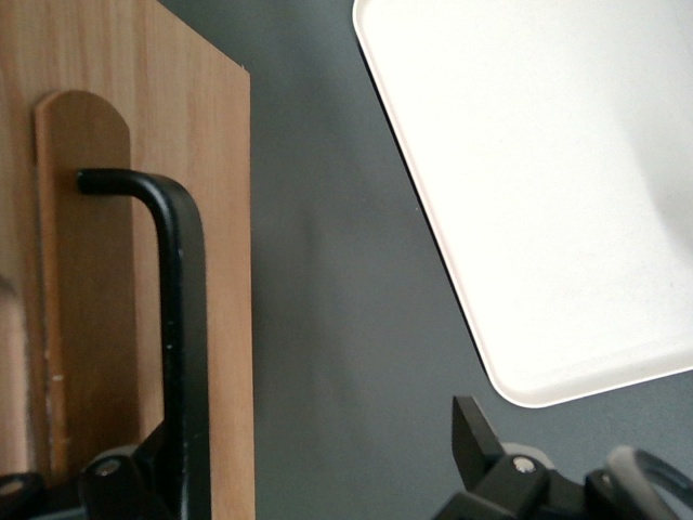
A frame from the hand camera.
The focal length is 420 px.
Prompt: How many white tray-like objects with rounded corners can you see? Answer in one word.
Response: One

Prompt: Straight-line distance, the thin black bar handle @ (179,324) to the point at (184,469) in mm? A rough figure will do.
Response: My estimate is 38 mm.

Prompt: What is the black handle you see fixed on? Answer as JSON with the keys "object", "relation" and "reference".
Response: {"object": "black handle", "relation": "on", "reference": "wooden panel"}

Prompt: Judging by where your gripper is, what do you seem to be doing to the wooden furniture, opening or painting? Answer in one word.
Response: Opening

